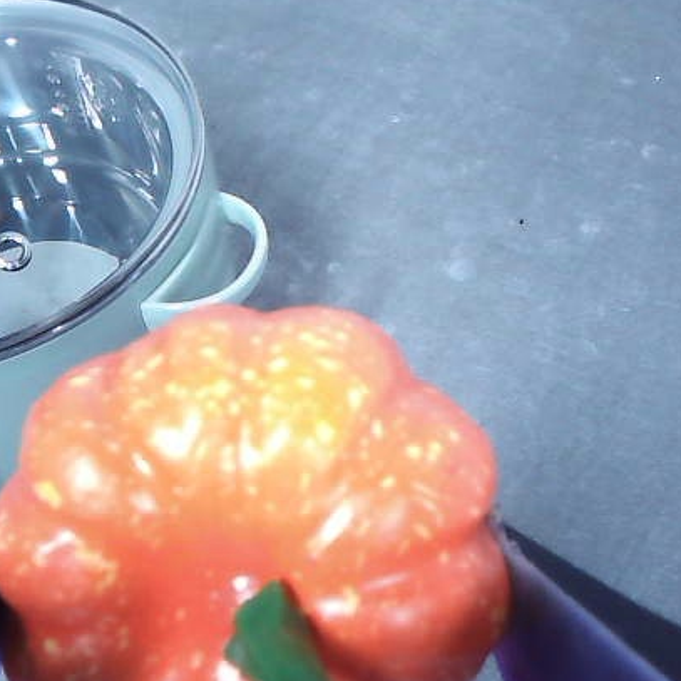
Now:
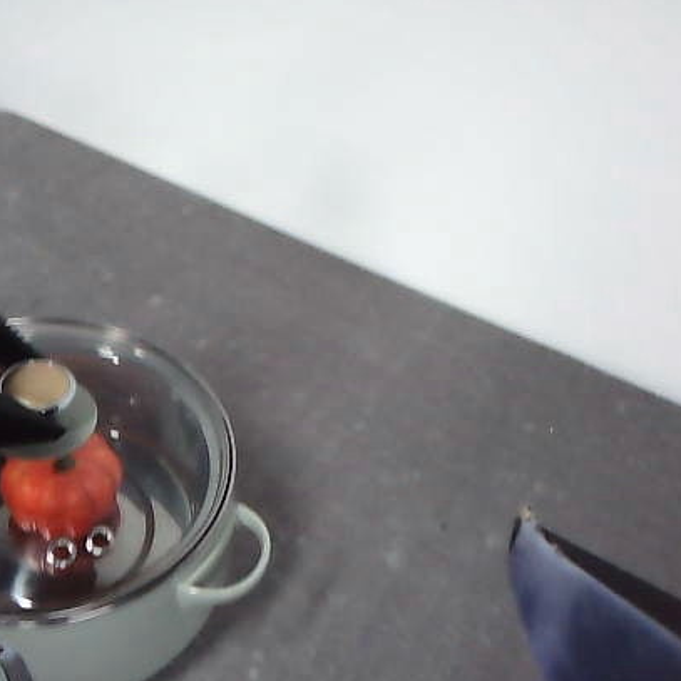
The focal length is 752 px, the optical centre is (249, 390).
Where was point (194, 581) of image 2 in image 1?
[165, 295]
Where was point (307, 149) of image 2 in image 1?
out of view
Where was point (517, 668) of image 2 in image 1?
[637, 375]
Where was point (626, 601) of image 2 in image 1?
on the gripper
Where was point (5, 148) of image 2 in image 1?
out of view
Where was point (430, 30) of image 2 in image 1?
out of view
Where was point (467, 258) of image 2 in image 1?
out of view
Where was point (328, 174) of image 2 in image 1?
out of view
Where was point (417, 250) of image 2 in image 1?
out of view
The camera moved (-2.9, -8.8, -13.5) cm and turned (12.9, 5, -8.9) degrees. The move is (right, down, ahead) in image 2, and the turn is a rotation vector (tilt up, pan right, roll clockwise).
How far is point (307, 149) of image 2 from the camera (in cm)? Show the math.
Match in image 1: out of view, so can't triangulate
Estimated depth ≈ 83.7 cm
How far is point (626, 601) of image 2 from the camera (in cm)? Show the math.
Match in image 1: it moves with the camera, so can't triangulate
Estimated depth ≈ 9.9 cm
